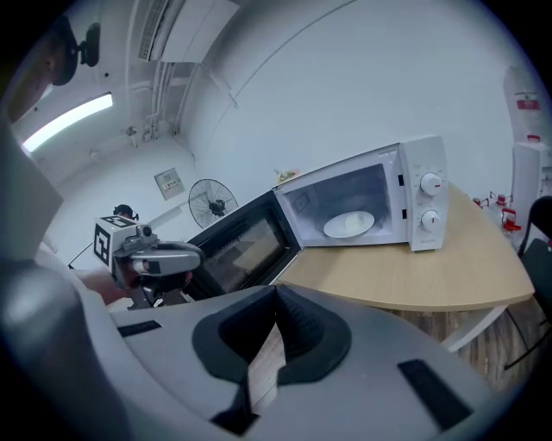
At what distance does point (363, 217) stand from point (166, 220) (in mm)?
2976

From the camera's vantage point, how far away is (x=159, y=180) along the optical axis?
6.761 ft

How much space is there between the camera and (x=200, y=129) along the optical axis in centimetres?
190.5

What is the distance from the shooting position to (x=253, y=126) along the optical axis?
4.223 ft

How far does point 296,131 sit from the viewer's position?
3.423ft

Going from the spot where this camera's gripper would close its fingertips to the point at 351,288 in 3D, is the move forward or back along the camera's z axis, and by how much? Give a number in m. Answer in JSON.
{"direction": "forward", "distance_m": 0.141}

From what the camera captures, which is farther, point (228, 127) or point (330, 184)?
point (228, 127)

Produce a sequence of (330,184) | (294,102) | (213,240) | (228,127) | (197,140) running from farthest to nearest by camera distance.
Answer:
(197,140) > (228,127) > (294,102) > (330,184) > (213,240)

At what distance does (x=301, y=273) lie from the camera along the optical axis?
0.370m

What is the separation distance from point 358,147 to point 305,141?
454 mm

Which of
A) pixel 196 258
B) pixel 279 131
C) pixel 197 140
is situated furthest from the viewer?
pixel 197 140

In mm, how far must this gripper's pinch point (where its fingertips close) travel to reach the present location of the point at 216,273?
242

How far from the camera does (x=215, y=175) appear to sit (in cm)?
222.9

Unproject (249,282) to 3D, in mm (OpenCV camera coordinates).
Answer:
(-77, 170, 338)

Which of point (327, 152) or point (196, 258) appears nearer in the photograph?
point (196, 258)

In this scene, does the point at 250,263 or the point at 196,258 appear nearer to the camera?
the point at 196,258

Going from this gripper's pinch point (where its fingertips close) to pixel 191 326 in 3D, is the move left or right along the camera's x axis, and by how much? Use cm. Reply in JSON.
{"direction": "left", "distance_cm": 3.2}

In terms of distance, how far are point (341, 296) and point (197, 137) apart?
10.116ft

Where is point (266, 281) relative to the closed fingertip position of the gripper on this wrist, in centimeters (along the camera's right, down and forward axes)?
(-2.6, 12.1, 24.7)

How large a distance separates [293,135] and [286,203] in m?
1.001

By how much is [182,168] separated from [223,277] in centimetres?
320.4

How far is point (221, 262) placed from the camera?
0.298 metres

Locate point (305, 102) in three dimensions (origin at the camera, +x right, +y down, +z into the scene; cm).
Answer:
(23.5, -98.6, 84.8)

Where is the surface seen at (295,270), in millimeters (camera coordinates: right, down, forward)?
(57, 155, 394)

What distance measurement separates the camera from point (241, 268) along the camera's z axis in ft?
1.089

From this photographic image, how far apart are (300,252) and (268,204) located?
0.210 metres

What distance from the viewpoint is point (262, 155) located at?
1.416m
